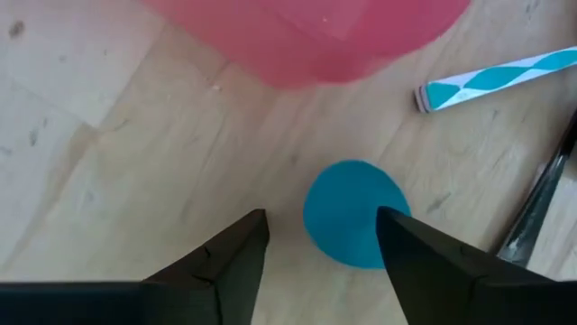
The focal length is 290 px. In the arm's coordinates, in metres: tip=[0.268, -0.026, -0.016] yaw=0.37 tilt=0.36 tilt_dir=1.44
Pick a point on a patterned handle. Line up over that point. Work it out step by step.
Patterned handle: pixel (455, 89)
Going straight down, the gripper lands at: (318, 216)
Gap right in the picture ~ 0.053 m
Gap up in the picture ~ 0.047 m
Picture right, in the arm's axes = (cos(yaw), sin(yaw)) = (cos(0.37), sin(0.37)) = (0.932, 0.362)
Picture up, in the arm's axes = (-sin(yaw), cos(yaw)) = (-0.362, 0.932)
Move = gap right * picture right + gap up * picture up = 0.053 * (0.932, 0.362) + 0.047 * (-0.362, 0.932) = (0.032, 0.063) m
Target = tip + move = (0.268, -0.026) + (0.032, 0.063) = (0.300, 0.037) m
Distance to move = sqrt(0.032**2 + 0.063**2) = 0.071 m
Lined up before moving (within 0.02 m)? 0.071 >= 0.02, so no
